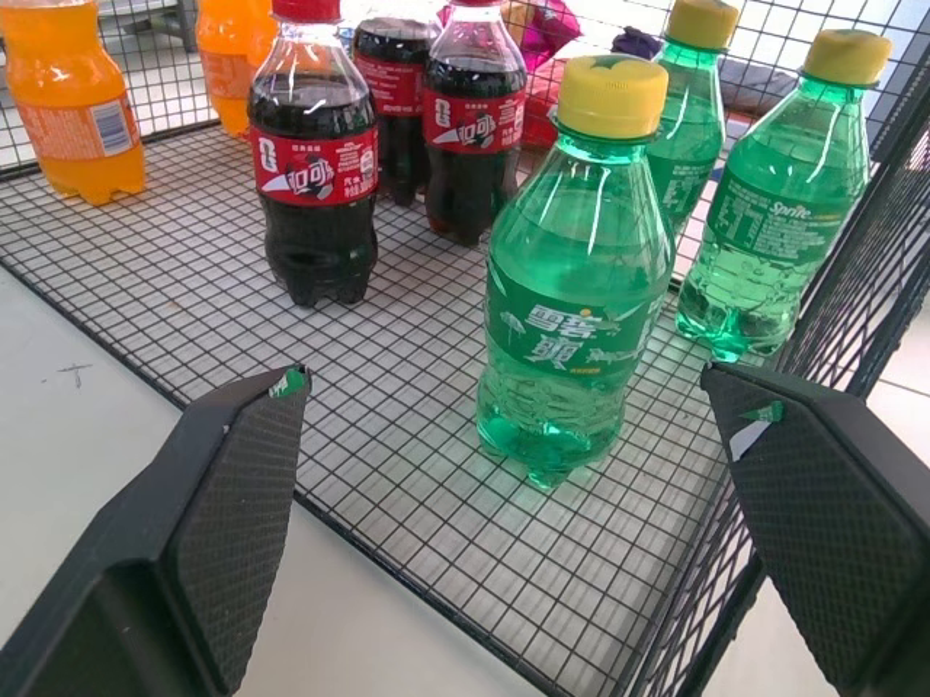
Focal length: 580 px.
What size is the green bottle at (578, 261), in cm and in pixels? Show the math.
Real size: about 15.7 cm
Edge pixels: (521, 462), (636, 60)
Apparent size = sqrt((636 - 521)^2 + (462 - 60)^2) = 418 px
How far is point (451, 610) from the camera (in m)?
0.20
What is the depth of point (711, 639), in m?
0.11
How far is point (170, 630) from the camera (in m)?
0.06
